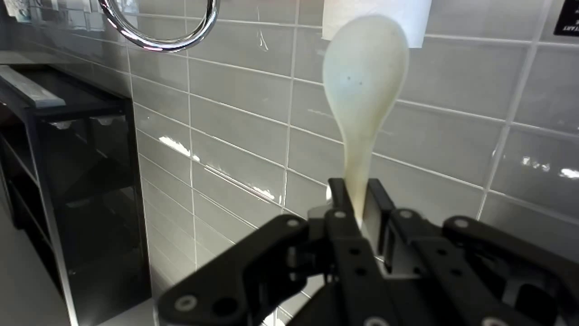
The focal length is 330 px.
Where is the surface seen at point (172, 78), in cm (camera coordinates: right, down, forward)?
(-37.7, -27.0, 104.8)

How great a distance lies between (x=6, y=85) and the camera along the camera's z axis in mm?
1460

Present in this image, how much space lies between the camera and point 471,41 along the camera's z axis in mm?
457

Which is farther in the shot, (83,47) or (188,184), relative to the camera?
(83,47)

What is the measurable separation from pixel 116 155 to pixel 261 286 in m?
1.591

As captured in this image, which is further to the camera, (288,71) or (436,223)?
(288,71)

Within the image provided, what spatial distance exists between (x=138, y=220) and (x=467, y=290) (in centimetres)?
170.6

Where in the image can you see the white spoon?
(367,67)

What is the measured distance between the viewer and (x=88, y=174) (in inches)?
55.96

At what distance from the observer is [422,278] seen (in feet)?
0.303

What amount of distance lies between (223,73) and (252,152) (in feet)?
0.717

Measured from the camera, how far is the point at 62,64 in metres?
1.833

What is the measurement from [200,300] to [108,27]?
4.998ft

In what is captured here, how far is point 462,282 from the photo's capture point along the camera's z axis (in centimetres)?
8.3

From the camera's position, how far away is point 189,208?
3.942 ft

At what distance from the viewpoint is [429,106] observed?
1.710 feet

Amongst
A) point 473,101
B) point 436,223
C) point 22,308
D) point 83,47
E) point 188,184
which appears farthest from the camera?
point 22,308

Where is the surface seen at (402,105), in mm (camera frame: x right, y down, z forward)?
(183, -97, 551)
